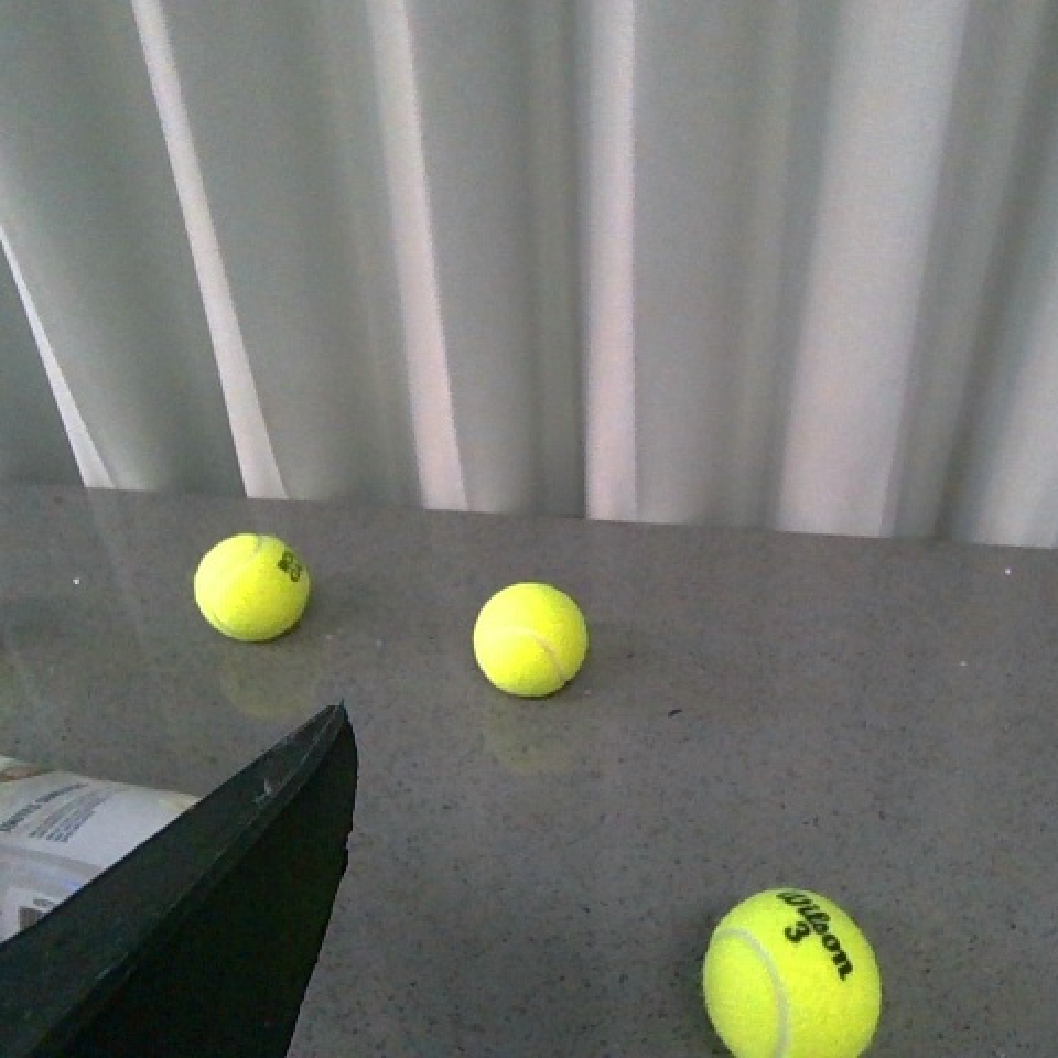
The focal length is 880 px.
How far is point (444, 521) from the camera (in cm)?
72.3
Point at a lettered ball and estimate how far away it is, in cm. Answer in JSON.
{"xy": [790, 970], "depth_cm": 30.8}
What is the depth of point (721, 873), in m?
0.422
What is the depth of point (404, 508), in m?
0.742
